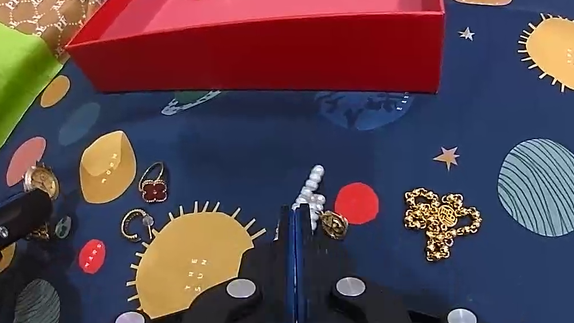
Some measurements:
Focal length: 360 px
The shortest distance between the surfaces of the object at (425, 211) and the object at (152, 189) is 0.119 m.
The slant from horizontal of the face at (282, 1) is 1°.
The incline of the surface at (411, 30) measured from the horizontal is 90°.
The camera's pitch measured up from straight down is 36°.
